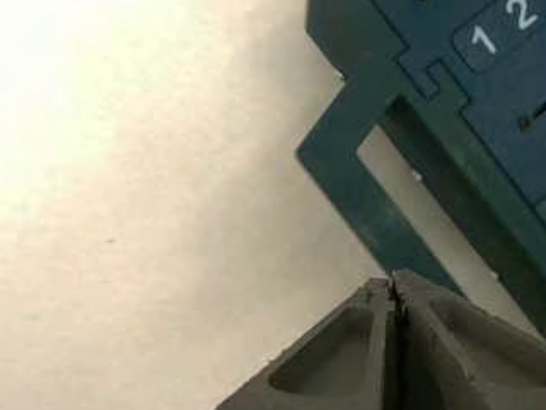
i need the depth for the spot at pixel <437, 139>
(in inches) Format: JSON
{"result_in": 9.0}
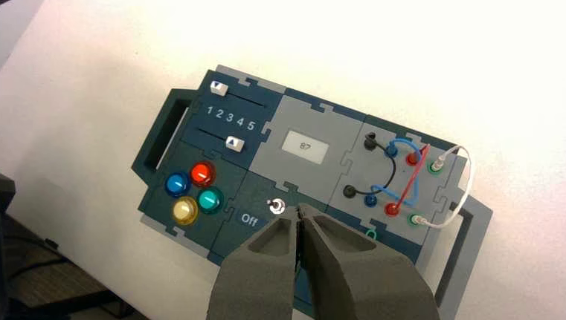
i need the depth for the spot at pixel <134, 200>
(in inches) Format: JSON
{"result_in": 19.3}
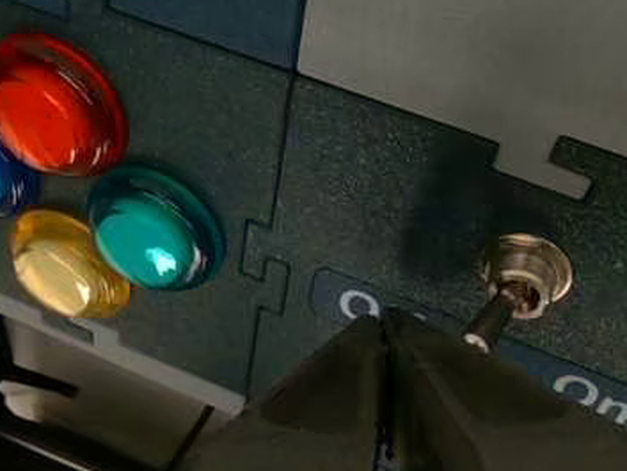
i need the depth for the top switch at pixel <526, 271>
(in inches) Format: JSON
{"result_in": 5.4}
